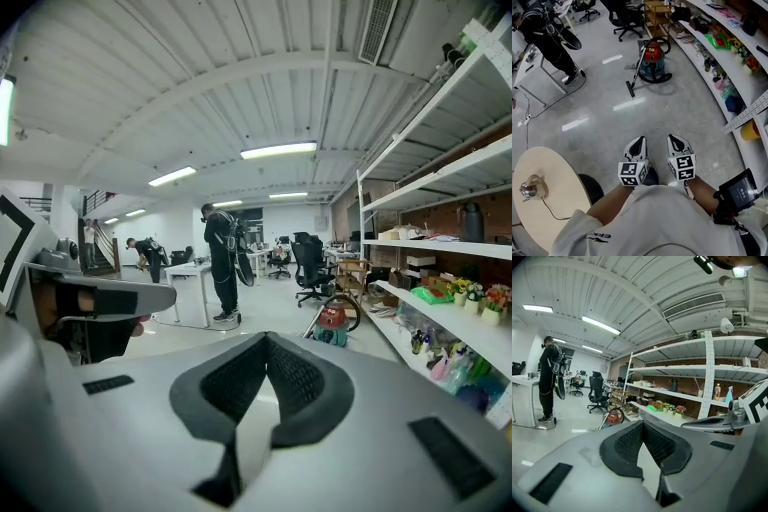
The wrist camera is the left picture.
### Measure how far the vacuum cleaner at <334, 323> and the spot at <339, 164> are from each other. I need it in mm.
Around 3714 mm, point to point.

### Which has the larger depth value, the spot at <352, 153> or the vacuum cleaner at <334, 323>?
The spot at <352, 153> is the more distant one.

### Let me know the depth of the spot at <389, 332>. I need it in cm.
Depth: 100.8 cm.

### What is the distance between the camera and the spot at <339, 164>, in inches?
I'd say 120.4 in.

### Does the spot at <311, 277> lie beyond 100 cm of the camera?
yes

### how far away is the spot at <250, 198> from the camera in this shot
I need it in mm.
Approximately 5068 mm.

